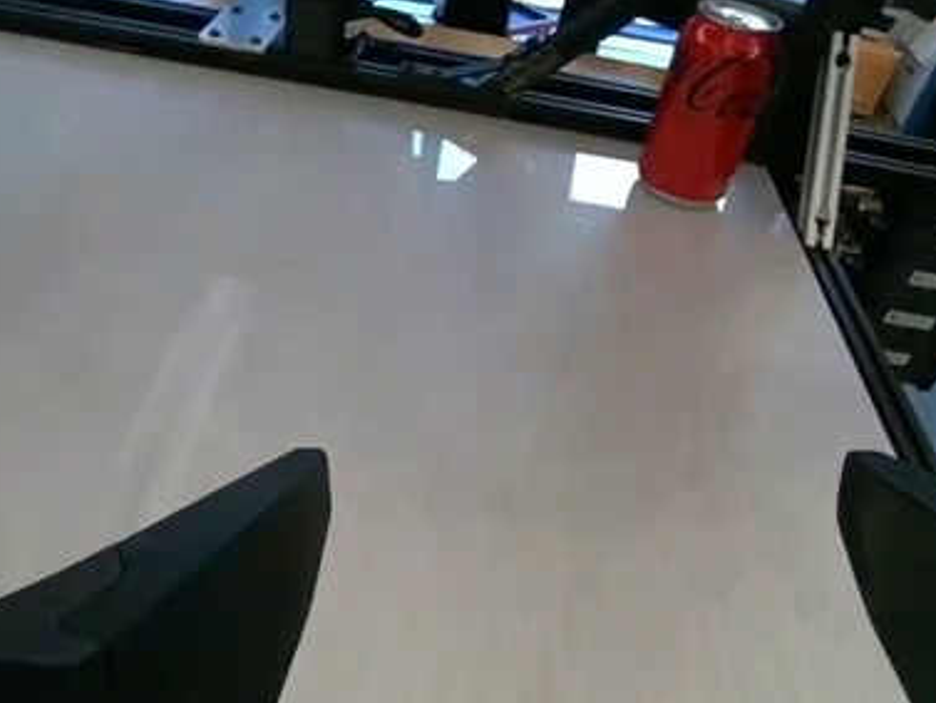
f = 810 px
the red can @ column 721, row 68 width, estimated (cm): 6.5
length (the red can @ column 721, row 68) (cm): 13.4
